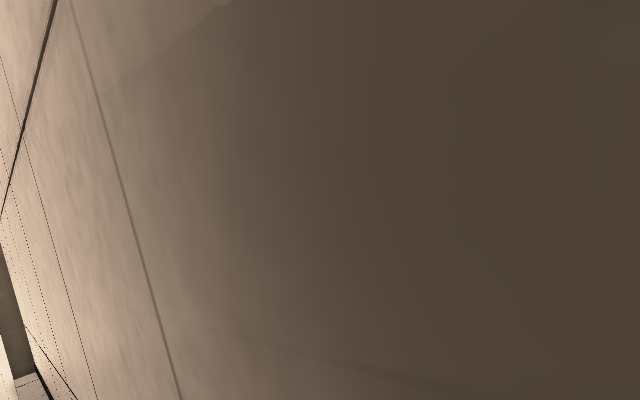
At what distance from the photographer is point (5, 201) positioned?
1.800 m

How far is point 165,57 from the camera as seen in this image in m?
0.294

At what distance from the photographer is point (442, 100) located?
0.140 meters

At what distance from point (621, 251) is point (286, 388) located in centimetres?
19.5

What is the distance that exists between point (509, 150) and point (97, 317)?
0.718 meters

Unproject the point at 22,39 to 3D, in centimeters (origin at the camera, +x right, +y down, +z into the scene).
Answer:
(-39.6, -21.4, 68.7)

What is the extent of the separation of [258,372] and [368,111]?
0.185m

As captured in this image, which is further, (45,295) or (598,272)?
(45,295)

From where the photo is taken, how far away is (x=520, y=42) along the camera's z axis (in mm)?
118

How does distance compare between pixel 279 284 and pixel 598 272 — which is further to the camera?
pixel 279 284

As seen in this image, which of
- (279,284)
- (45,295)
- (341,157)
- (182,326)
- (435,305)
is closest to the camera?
(435,305)

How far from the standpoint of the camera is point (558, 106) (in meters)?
0.114

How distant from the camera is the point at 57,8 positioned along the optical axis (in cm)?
48.1

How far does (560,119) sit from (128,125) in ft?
1.101

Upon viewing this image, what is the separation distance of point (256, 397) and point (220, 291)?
6.5 cm

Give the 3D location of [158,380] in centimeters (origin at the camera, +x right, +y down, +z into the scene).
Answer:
(-15.8, 17.6, 50.3)

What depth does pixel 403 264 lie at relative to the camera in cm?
16.9

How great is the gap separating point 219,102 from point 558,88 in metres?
0.173

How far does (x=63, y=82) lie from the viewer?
1.764 feet

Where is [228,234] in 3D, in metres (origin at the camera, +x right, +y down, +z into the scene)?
(-0.050, 0.019, 0.280)

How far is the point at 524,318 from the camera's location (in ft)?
0.443

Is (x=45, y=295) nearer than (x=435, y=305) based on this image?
No

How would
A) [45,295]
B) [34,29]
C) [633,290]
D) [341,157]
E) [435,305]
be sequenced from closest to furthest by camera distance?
1. [633,290]
2. [435,305]
3. [341,157]
4. [34,29]
5. [45,295]
